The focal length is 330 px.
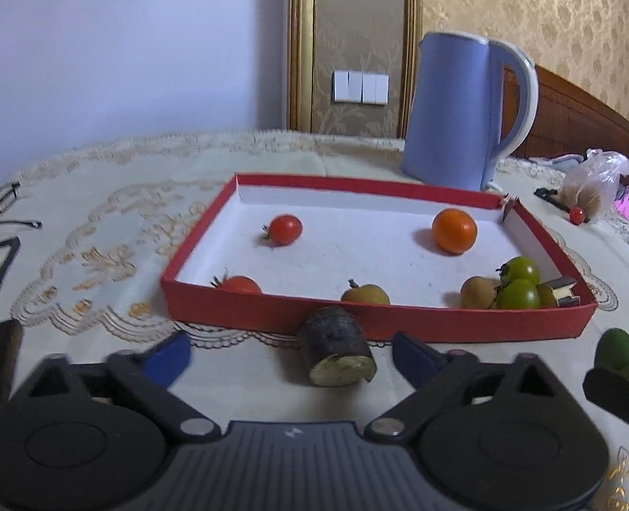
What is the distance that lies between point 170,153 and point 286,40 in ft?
1.648

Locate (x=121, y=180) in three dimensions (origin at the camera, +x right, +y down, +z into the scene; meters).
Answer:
(-0.279, -0.110, 0.404)

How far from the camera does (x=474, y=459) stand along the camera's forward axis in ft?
0.156

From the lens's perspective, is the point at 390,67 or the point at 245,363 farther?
the point at 390,67

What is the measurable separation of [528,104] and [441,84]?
0.123 meters

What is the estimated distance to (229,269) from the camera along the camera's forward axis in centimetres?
24.2

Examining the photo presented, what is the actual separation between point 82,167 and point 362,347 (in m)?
0.580

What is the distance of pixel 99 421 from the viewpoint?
5.3 cm

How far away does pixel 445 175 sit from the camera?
419mm

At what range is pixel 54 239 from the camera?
0.864 feet

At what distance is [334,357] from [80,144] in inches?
41.22

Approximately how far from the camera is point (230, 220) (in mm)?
300

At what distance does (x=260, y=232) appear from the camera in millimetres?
289

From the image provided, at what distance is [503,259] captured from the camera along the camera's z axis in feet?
0.897

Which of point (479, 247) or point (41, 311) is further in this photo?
point (479, 247)

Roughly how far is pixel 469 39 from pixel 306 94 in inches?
22.07

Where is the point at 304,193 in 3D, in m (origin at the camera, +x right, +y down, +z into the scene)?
(-0.010, -0.064, 0.331)

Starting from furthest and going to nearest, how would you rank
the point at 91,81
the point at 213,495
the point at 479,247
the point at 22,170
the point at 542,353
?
the point at 91,81 > the point at 22,170 > the point at 479,247 > the point at 542,353 > the point at 213,495

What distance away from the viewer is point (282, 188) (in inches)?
13.00

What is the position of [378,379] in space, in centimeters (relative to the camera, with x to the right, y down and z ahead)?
(3.6, 6.8, 16.7)

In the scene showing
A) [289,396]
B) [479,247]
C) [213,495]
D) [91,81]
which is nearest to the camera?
[213,495]

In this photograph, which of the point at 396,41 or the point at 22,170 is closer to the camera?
the point at 22,170

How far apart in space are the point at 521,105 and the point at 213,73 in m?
0.806
